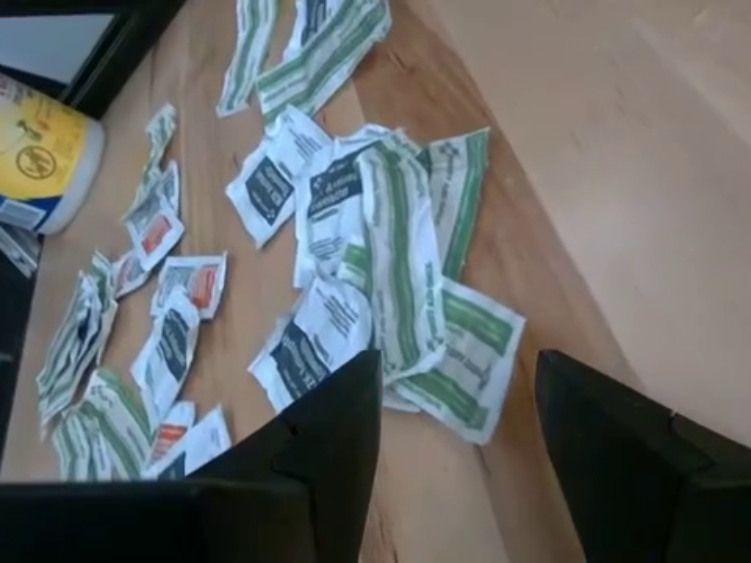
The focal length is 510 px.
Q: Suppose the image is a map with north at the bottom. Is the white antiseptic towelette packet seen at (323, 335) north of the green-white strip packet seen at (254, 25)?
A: yes
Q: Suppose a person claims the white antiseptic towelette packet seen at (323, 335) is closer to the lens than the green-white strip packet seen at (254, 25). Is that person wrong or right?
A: right
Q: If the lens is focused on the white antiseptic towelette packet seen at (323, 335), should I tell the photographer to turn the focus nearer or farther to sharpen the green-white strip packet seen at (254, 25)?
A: farther
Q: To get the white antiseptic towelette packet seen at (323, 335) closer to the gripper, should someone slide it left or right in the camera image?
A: right
